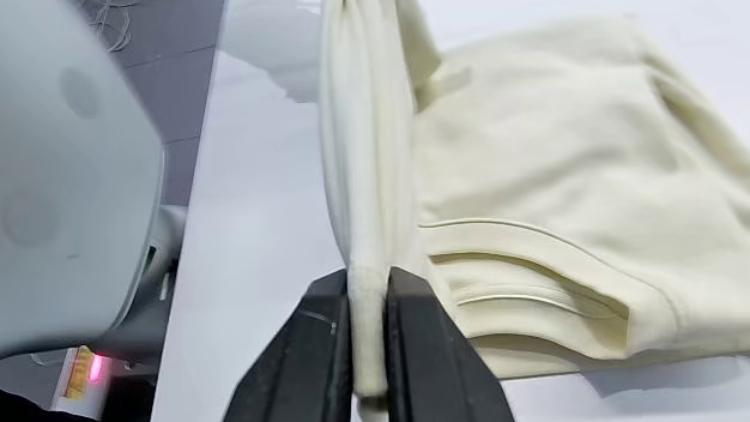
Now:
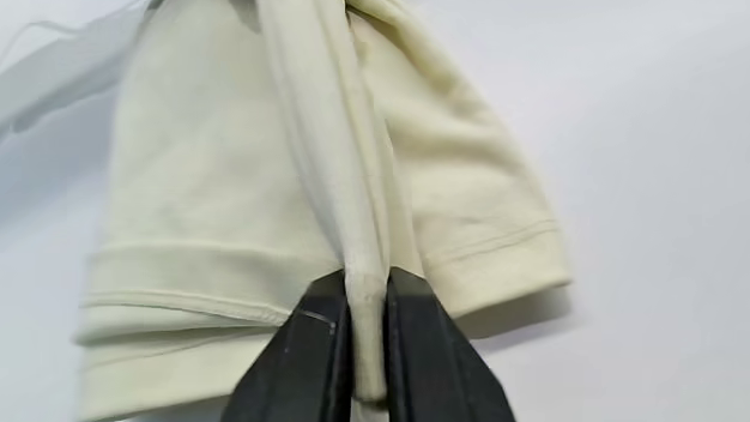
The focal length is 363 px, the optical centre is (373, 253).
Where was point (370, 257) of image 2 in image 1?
moved
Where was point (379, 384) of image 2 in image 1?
moved
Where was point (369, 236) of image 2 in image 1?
moved
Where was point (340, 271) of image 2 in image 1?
on the gripper
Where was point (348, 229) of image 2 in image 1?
moved
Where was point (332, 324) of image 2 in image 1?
on the gripper
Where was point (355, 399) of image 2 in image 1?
on the gripper
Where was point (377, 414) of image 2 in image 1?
on the gripper
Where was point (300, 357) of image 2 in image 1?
on the gripper
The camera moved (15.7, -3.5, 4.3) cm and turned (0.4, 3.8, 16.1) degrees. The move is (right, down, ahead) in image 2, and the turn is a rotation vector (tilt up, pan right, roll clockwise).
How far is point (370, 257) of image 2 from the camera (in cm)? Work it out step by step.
Match in image 1: it moved, so can't triangulate
Estimated depth ≈ 8.6 cm
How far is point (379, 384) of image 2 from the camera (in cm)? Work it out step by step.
Match in image 1: it moved, so can't triangulate
Estimated depth ≈ 7.7 cm
